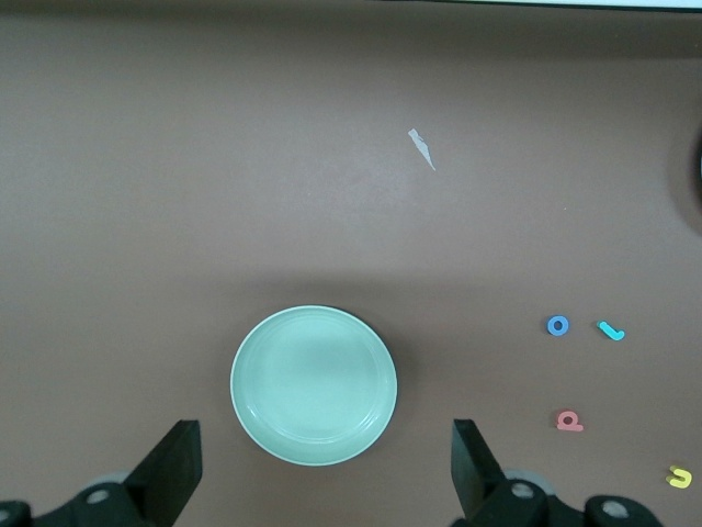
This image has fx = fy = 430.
Would the green plate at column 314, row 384 remain out ahead of the end effector after it moves 50 cm forward?

No

In order to align with the green plate, should the arm translate left or right?

left

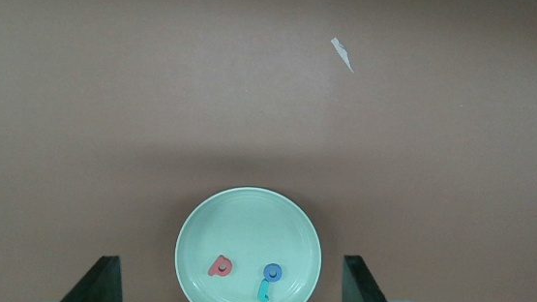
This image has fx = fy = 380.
Would the green plate at column 235, row 225 remain out ahead of the end effector after it moves 55 cm forward?

No

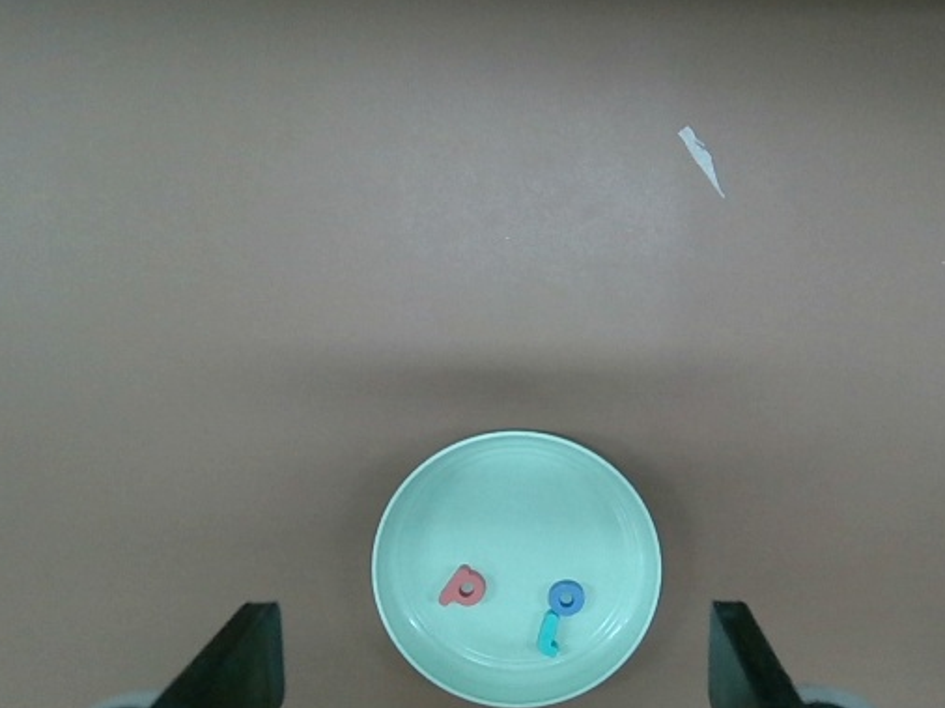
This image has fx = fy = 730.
Would the green plate at column 406, row 542 remain out ahead of the end effector after it moves 66 cm forward?

No

